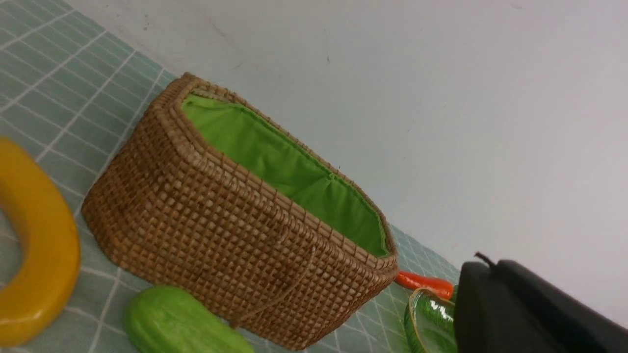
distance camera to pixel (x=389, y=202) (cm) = 90.1
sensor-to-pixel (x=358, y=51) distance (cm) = 74.3
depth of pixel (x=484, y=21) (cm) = 72.2
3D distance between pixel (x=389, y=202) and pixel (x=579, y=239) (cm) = 45.2
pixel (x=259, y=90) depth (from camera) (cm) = 76.4
